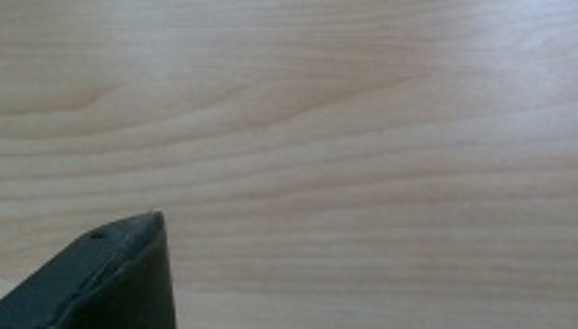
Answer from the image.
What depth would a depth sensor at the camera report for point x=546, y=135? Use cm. Point x=546, y=135 is at a depth of 16.7 centimetres.
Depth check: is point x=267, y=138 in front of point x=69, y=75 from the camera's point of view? yep
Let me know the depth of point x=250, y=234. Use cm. Point x=250, y=234 sits 16.9 centimetres from the camera.
